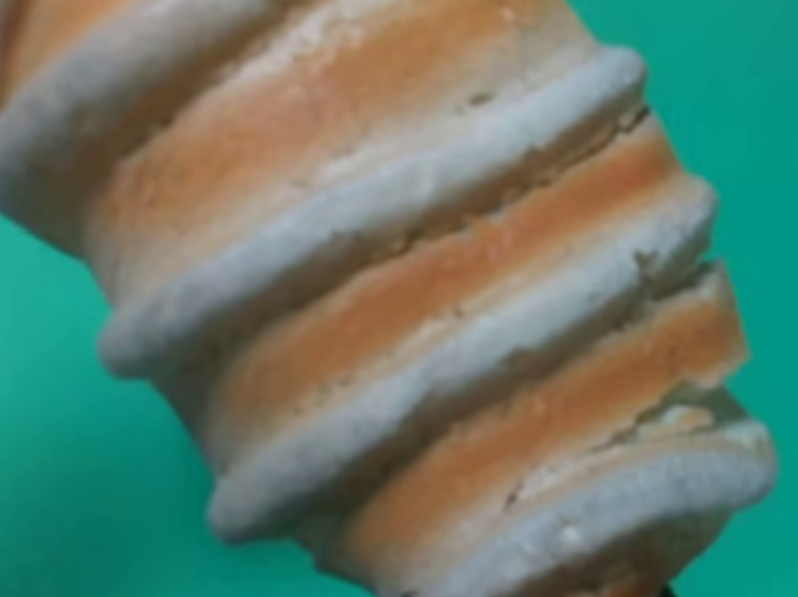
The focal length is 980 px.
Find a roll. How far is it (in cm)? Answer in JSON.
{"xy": [387, 297], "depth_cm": 8.7}
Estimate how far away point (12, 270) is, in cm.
35.1
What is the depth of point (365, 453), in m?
0.087
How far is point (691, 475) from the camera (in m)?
0.092
